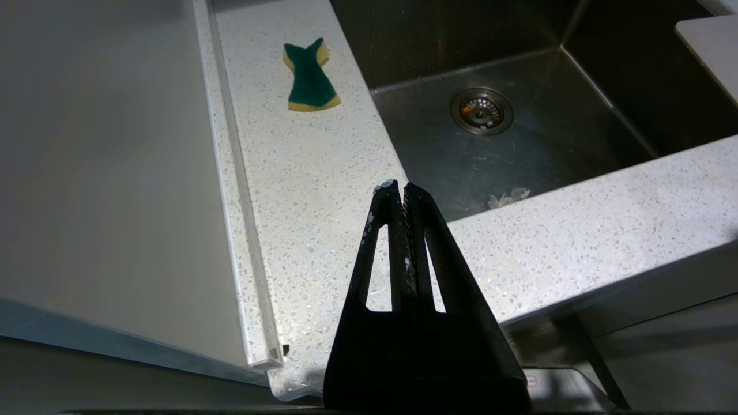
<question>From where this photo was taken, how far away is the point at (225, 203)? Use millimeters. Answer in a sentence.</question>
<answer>The point at (225, 203) appears at a camera distance of 320 mm.</answer>
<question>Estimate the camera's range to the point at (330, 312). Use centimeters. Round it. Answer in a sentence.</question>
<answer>The point at (330, 312) is at a depth of 32 cm.</answer>
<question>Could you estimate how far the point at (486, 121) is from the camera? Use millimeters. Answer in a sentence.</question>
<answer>Looking through the camera, the point at (486, 121) is about 681 mm away.</answer>
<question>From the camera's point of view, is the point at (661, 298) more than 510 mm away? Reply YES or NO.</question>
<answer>YES.</answer>
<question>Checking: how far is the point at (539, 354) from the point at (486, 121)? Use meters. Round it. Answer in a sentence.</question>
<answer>The straight-line distance between the point at (539, 354) and the point at (486, 121) is 0.68 m.</answer>
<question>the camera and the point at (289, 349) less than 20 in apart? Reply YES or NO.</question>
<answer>YES.</answer>
